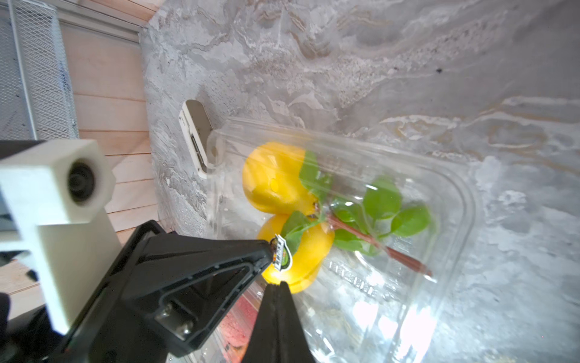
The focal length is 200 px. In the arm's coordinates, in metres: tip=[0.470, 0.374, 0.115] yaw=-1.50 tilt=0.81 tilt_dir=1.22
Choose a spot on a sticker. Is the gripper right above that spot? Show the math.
Sticker: pixel (281, 256)
Going straight down, the gripper lands at: (352, 239)
Offset right in the picture ≈ -0.020 m
Offset up in the picture ≈ 0.002 m
Picture right, in the arm's axes = (cos(yaw), sin(yaw)) = (cos(-1.50), sin(-1.50)) = (0.071, -0.997)
Picture up, in the arm's axes = (-sin(yaw), cos(yaw)) = (0.997, 0.071)
Move = offset right × picture right + offset up × picture up = -0.020 × (0.071, -0.997) + 0.002 × (0.997, 0.071) = (0.001, 0.020) m
New position = tip + move = (0.470, 0.374) + (0.001, 0.020) = (0.471, 0.394) m
Length of the move = √(0.001² + 0.020²) = 0.02002 m
Lined up (within 0.02 m)? 0.02002 ≥ 0.02, so no
